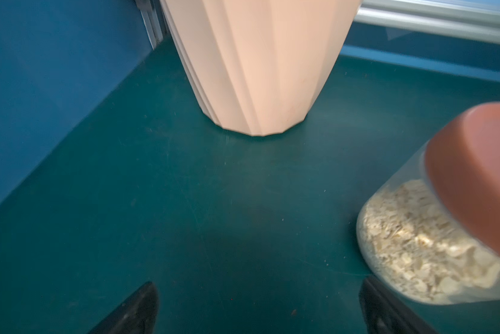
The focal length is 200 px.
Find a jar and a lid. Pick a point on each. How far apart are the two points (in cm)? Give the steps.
Jar: pixel (454, 223), depth ≈ 9.2 cm
Lid: pixel (488, 152), depth ≈ 8.6 cm
Offset in the image plane ≈ 3.1 cm
Depth offset = 9.2 − 8.6 = 0.6 cm
Distance = √(offset in the image plane² + depth offset²) = √(3.1² + 0.6²) = 3.2 cm
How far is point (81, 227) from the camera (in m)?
0.166
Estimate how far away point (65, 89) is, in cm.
23.6
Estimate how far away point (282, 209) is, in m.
0.185
